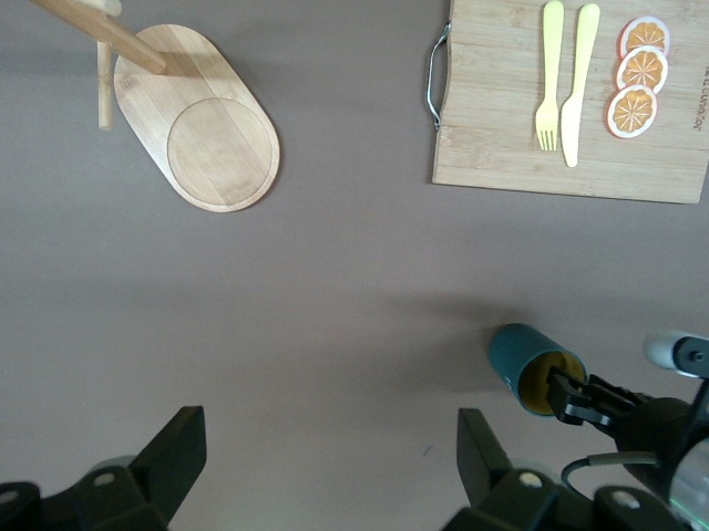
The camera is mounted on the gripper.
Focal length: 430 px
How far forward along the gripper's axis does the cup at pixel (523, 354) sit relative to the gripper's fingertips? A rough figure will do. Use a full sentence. Projected onto the approach axis, the distance from the fingertips to the cup at pixel (523, 354) comes to 31 cm.
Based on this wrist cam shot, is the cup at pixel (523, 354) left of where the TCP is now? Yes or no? No.
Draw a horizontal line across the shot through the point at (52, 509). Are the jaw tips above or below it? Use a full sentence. The jaw tips appear above the point at (52, 509) in the shot.
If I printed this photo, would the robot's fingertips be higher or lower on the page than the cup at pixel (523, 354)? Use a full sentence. In the photo, the robot's fingertips appear lower than the cup at pixel (523, 354).
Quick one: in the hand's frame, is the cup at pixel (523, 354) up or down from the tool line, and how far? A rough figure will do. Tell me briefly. Shift 6 cm down.
